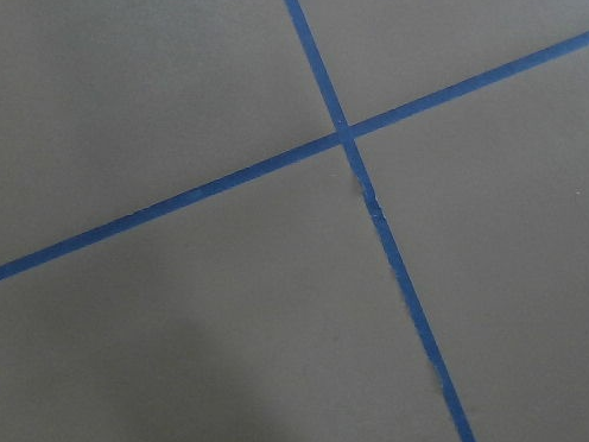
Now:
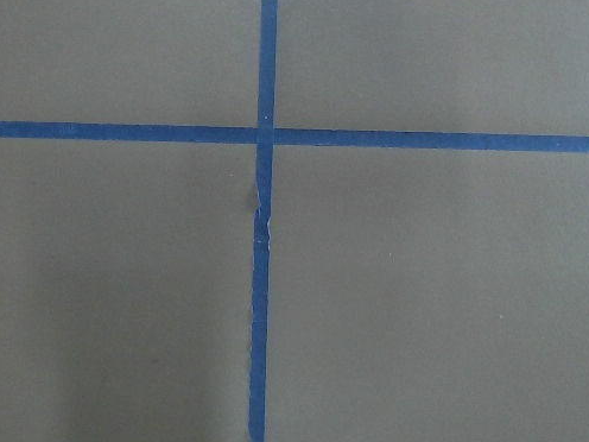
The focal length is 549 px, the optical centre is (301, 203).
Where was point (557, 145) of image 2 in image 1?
[564, 49]
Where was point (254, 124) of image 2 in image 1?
[333, 129]
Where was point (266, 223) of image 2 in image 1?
[375, 200]
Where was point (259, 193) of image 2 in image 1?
[359, 179]
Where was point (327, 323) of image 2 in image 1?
[452, 254]
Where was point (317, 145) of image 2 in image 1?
[387, 125]
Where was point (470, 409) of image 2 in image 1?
[585, 272]
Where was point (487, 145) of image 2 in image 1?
[513, 71]
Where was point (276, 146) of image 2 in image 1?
[356, 139]
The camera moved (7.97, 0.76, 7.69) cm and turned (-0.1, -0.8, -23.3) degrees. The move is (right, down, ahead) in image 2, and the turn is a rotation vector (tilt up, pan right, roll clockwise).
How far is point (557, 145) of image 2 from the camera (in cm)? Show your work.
Match in image 1: (564, 49)
Lens distortion: small
Without the rotation = (564, 49) rotated by (0.1, 0.8, 23.3) degrees = (613, 166)
Disparity in x = 613 − 557 = 56 px
Pixels from centre = 613 − 301 = 312 px
Depth = (focal length × move right − pixels from centre × move ahead) / disparity = (549 × 7.97 − 312 × 7.69) / 56 = (4375.53 − 2399.28) / 56 = 1976.25 / 56 = 35.3 cm
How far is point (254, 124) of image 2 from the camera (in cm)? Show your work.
Match in image 1: (333, 129)
Lens distortion: small
Without the rotation = (333, 129) rotated by (0.1, 0.8, 23.3) degrees = (367, 148)
Disparity in x = 367 − 254 = 113 px
Pixels from centre = 367 − 301 = 66 px
Depth = (focal length × move right − pixels from centre × move ahead) / disparity = (549 × 7.97 − 66 × 7.69) / 113 = (4375.53 − 507.54) / 113 = 3867.99 / 113 = 34.2 cm
